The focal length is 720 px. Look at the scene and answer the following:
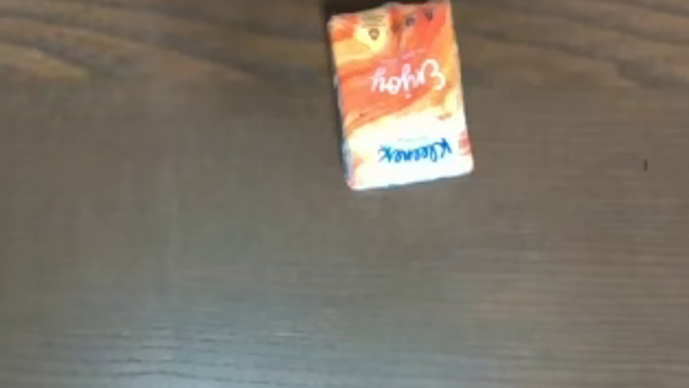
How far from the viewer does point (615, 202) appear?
33.5 centimetres

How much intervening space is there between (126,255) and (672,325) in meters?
0.255

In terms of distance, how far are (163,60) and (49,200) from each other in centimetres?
8.1

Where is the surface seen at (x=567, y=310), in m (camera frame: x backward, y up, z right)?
(-0.331, -0.054, 0.103)

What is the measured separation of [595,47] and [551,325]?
130mm

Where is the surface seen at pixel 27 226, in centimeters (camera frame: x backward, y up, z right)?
(-31.4, -1.5, -14.2)

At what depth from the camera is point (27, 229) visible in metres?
0.314

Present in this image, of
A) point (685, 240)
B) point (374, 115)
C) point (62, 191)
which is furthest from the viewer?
point (685, 240)

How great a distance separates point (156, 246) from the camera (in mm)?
318

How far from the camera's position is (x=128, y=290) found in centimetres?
31.6

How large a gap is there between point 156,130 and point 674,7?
24.6 centimetres

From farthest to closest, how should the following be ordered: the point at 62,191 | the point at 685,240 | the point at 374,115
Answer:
the point at 685,240, the point at 62,191, the point at 374,115

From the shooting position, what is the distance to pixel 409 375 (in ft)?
1.064

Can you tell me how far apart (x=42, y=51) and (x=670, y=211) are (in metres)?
0.296

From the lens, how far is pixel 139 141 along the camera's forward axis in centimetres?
31.9

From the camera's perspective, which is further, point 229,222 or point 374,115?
point 229,222

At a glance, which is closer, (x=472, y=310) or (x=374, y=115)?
(x=374, y=115)

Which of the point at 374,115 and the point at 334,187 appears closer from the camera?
the point at 374,115

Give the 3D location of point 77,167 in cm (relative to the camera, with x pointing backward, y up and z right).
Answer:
(-31.6, 1.2, -11.9)

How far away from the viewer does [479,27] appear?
33.3 centimetres

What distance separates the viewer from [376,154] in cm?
29.5

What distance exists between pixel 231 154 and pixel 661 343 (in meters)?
0.218

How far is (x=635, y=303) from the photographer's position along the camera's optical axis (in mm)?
333
